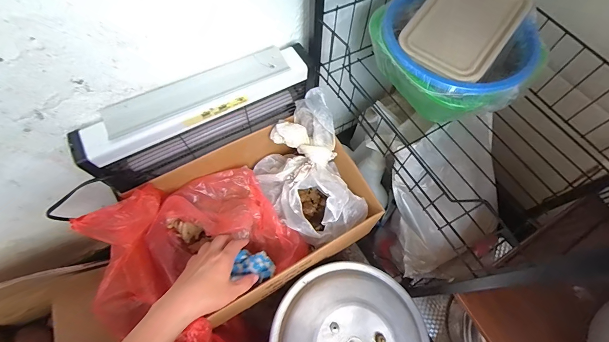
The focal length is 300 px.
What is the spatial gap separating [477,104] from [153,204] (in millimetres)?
461

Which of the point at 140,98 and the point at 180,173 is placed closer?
the point at 140,98

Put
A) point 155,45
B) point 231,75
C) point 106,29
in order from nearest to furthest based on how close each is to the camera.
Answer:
point 106,29 < point 155,45 < point 231,75

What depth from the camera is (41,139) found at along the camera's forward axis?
1.320 ft

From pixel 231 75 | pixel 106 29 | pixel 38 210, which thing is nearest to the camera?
pixel 106 29

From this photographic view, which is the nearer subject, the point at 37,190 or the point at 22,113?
the point at 22,113

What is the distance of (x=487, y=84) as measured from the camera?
0.384 metres

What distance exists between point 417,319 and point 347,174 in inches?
10.24

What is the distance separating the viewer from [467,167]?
511 mm

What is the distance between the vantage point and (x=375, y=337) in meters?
0.446

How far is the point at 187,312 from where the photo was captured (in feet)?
1.090

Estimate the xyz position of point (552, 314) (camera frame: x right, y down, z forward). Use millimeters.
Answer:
(356, 205, 431)

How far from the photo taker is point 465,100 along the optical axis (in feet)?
1.246

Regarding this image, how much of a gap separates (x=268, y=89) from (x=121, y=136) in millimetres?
208

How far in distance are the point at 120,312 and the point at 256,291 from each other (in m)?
0.177

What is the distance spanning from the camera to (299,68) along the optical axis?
17.79 inches

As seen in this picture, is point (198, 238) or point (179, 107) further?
point (198, 238)

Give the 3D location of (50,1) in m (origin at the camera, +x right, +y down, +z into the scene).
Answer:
(-0.246, -0.164, 0.295)

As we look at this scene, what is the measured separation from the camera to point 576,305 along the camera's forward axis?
1.414ft

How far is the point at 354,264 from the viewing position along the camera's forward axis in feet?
1.693

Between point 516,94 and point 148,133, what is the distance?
485mm

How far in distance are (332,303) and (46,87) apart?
469mm

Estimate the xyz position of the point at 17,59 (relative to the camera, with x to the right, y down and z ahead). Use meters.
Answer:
(-0.295, -0.115, 0.315)
